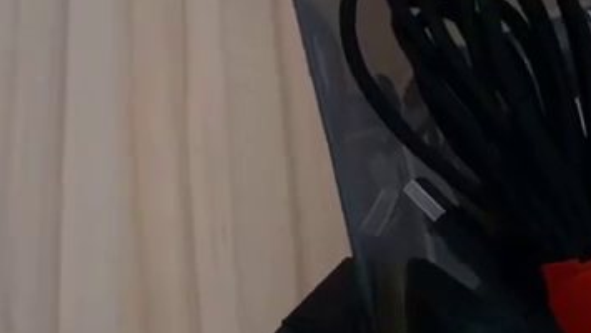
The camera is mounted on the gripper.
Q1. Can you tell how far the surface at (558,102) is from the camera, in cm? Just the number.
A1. 10.9

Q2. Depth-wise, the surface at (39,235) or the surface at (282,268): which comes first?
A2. surface at (282,268)

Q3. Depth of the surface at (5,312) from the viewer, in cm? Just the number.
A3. 20.3

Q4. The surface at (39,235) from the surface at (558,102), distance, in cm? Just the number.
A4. 18.4

